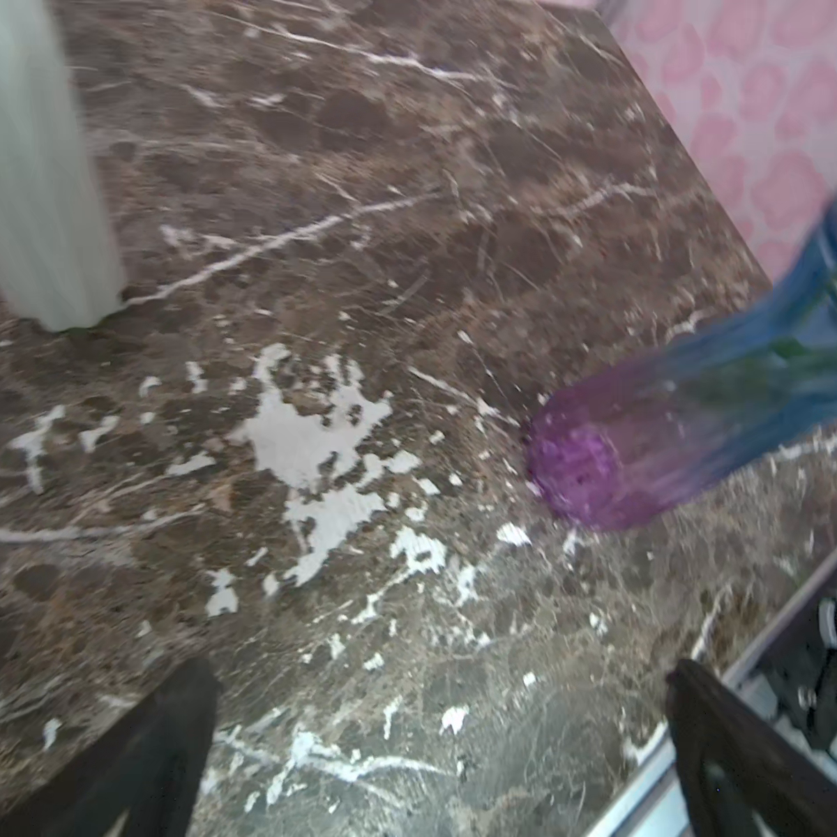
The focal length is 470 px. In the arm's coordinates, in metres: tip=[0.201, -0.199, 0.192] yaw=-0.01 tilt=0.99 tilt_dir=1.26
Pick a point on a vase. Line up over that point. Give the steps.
Vase: at (638, 437)
Spot straight below the gripper: (294, 668)
Error right in the picture ≈ 0.159 m
Error up in the picture ≈ 0.110 m
Picture right, in the arm's axes = (cos(yaw), sin(yaw)) = (cos(-0.01), sin(-0.01)) = (1.000, -0.010)
Picture up, in the arm's axes = (-sin(yaw), cos(yaw)) = (0.010, 1.000)
Move = error right × picture right + error up × picture up = 0.159 × (1.000, -0.010) + 0.110 × (0.010, 1.000) = (0.160, 0.108) m
Target = tip + move = (0.201, -0.199) + (0.160, 0.108) = (0.361, -0.091) m
Length of the move = √(0.160² + 0.108²) = 0.193 m
Lined up before the move (within 0.02 m)? 0.193 ≥ 0.02, so no
